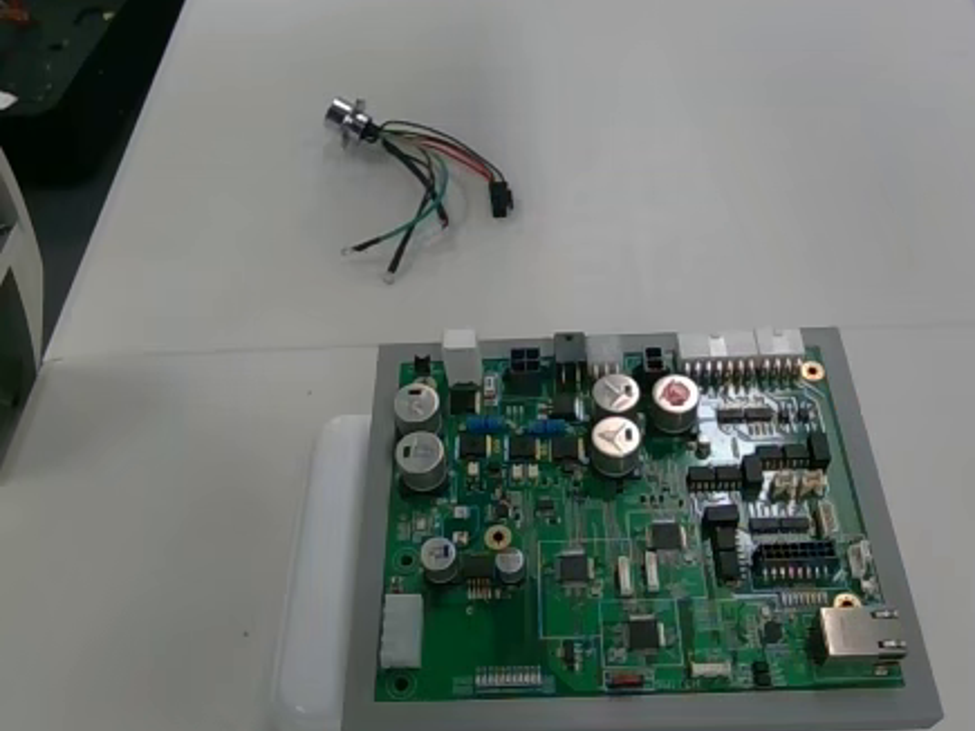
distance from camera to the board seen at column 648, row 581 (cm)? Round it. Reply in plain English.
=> Depth: 31 cm.
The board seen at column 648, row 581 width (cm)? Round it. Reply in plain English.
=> It measures about 17 cm.
